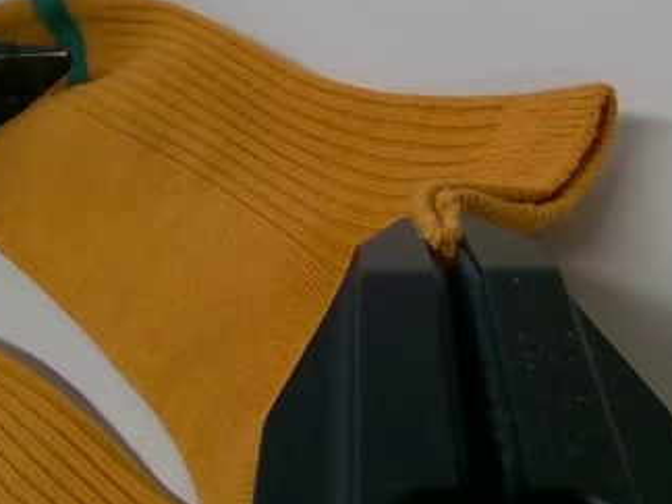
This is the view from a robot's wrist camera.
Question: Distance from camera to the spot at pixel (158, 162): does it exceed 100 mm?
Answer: Yep

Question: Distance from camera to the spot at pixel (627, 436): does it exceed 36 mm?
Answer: Yep

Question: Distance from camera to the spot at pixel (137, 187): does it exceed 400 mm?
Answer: Nope

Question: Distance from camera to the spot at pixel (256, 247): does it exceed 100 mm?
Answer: Yep

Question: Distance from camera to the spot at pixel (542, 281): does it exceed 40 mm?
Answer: Yep

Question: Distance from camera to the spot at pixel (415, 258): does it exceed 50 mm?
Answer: Yep

